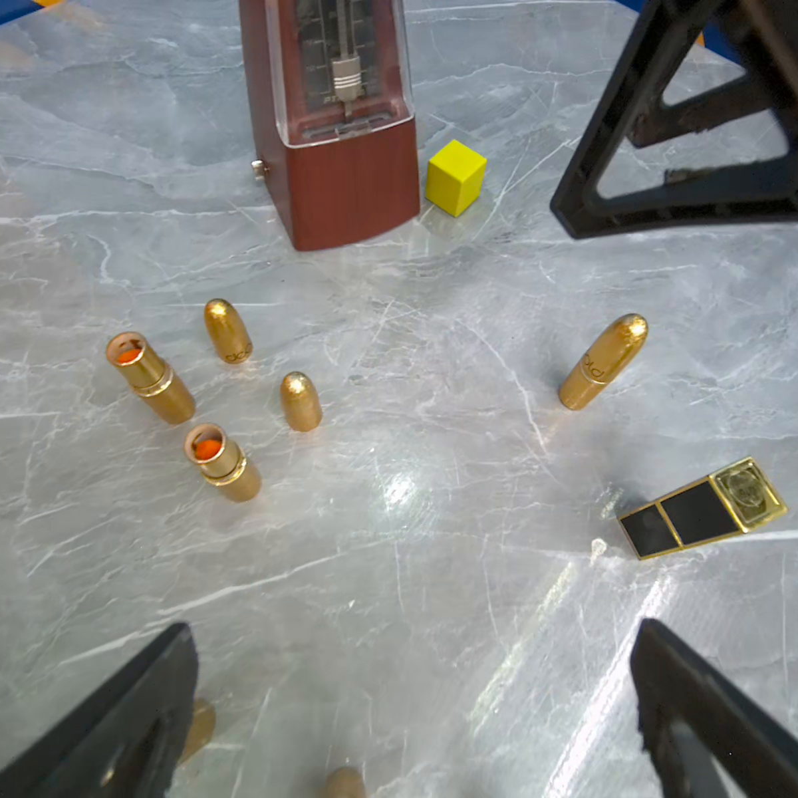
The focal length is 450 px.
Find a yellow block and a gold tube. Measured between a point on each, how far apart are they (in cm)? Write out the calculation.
Yellow block: pixel (455, 167), depth ≈ 29.9 cm
Gold tube: pixel (225, 325), depth ≈ 23.4 cm
Difference in the image plane ≈ 16.5 cm
Depth difference = 29.9 − 23.4 = 6.5 cm
Distance = √(difference in the image plane² + depth difference²) = √(16.5² + 6.5²) = 17.7 cm
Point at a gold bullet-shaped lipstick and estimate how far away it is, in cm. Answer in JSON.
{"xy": [620, 342], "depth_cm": 20.9}
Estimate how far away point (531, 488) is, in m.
0.244
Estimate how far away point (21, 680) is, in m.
0.189
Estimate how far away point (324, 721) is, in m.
0.193
